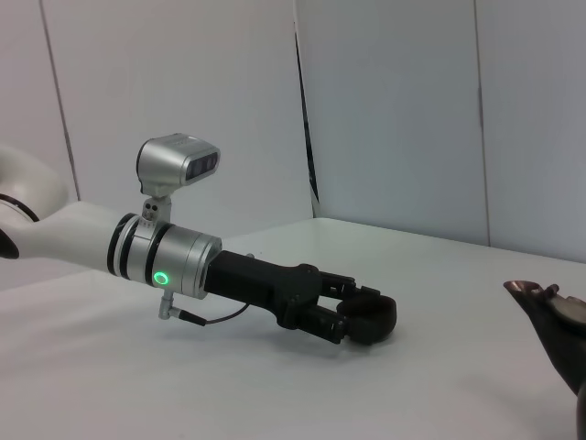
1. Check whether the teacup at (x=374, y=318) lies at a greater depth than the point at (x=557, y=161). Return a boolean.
False
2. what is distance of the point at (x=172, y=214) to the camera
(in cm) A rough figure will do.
About 91 cm.
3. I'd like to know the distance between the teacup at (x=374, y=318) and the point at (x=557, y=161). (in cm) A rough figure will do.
About 30 cm.
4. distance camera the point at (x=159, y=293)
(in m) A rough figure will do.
About 0.74 m.
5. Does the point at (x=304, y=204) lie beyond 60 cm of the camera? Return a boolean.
True
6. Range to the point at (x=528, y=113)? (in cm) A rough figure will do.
About 65 cm.
